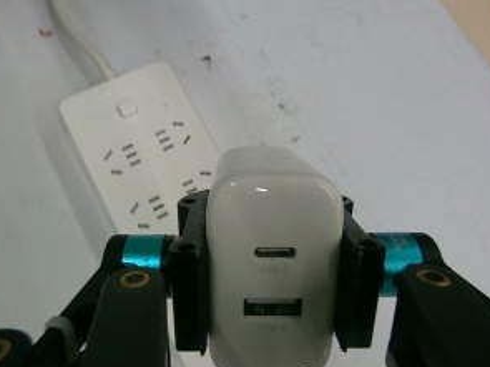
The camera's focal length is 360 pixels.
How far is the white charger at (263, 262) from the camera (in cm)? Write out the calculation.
Physical size ≈ 2.9 cm
Opposite edges: (211, 262), (336, 262)
Size in pixels = 336 - 211 = 125 px
Distance = focal length × physical size / size in pixels = 360 × 2.9 / 125 = 8.4 cm
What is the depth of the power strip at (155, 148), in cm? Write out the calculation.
Physical size ≈ 8.5 cm
Opposite edges: (92, 180), (202, 125)
Size in pixels = √((202 - 92)² + (180 - 125)²) = 123 px
Distance = focal length × physical size / size in pixels = 360 × 8.5 / 123 = 24.9 cm
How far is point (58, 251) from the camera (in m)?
0.25
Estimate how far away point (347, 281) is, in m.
0.08
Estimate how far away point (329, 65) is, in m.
0.32
